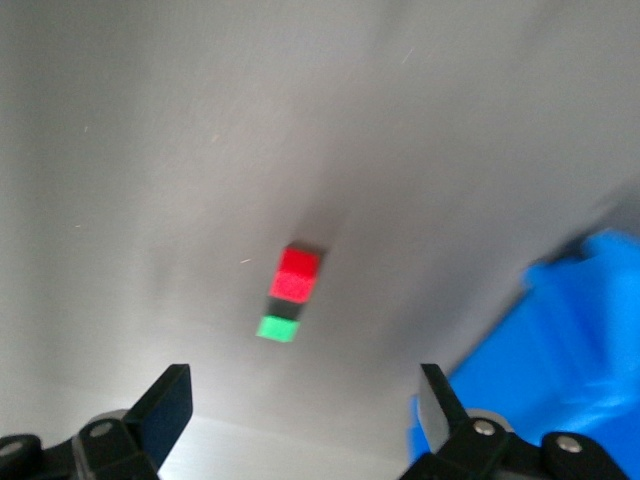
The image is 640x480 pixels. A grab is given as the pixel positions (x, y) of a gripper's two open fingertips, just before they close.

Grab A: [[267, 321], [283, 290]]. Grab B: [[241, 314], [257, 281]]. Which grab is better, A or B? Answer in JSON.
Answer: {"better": "A", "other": "misses"}

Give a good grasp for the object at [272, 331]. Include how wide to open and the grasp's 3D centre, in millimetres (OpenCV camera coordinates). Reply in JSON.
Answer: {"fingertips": [[256, 303], [305, 313]], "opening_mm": 55, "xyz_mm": [-45, 73, 423]}

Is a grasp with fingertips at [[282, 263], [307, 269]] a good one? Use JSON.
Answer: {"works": false, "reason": "too_narrow"}

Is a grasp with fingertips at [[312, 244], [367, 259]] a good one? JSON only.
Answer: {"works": false, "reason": "slips"}

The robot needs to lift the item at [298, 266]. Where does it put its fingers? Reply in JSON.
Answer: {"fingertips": [[267, 259], [322, 272]]}

